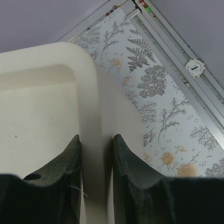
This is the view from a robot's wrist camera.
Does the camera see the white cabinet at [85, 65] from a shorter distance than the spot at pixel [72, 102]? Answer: yes
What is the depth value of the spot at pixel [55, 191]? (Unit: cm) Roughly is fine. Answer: It's 5 cm away.
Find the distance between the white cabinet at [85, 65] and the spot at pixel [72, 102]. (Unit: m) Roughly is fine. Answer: About 0.05 m, straight-line.
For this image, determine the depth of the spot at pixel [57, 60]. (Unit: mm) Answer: Maybe 128 mm.
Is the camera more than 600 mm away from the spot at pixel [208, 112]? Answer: no
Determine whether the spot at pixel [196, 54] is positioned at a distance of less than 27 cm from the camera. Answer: no
